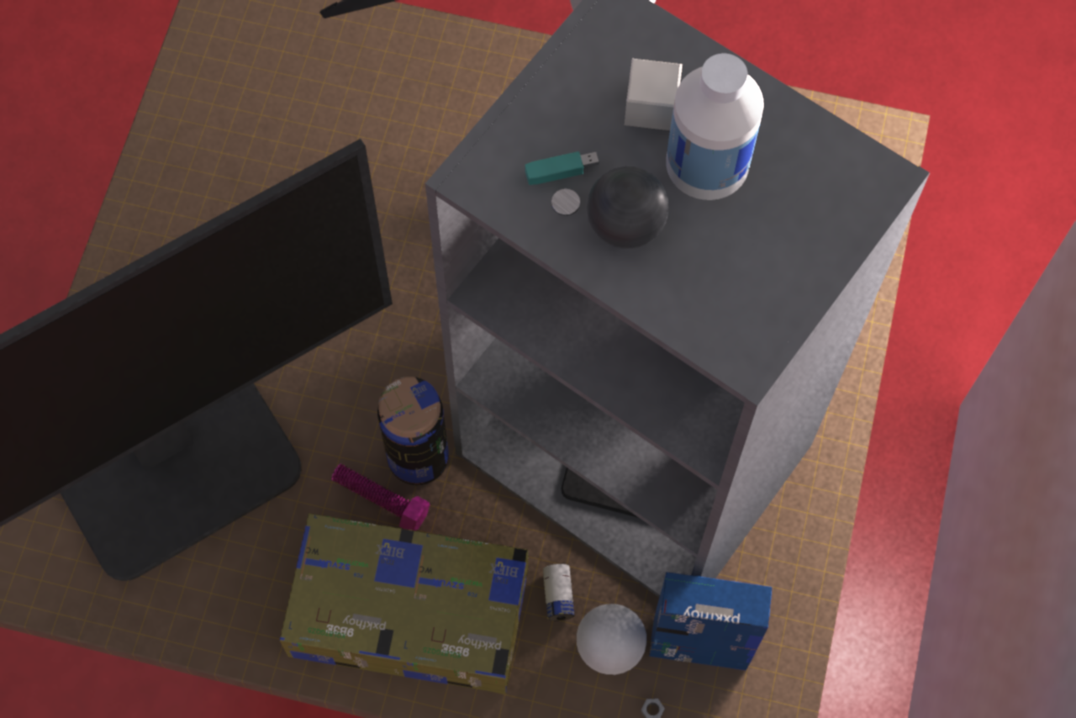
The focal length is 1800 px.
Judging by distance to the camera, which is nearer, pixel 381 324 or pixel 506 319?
pixel 506 319

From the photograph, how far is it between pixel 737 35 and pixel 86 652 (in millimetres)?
1399

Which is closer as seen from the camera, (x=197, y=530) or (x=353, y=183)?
(x=353, y=183)

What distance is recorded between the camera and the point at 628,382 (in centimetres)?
143.0

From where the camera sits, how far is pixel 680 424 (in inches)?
55.77

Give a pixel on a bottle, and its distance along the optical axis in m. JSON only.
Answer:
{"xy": [714, 129], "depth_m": 1.195}

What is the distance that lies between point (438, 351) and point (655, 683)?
0.41 meters

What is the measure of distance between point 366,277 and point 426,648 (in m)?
0.35

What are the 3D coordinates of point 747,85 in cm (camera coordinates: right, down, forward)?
(13.9, -18.1, 119.5)

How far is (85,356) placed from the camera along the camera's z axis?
1.51 m

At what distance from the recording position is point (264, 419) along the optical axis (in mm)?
1822

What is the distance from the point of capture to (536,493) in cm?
179.5

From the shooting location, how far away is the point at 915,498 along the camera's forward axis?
8.639 feet

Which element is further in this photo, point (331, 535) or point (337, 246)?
point (331, 535)

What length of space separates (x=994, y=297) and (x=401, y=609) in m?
1.39

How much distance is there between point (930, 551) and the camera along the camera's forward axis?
2.60 metres

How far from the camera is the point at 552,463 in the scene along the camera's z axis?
1.81 m

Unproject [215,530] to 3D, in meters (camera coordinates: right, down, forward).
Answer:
(-0.319, 0.170, 1.782)

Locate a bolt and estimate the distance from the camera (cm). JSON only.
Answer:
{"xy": [383, 498], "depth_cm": 177.8}
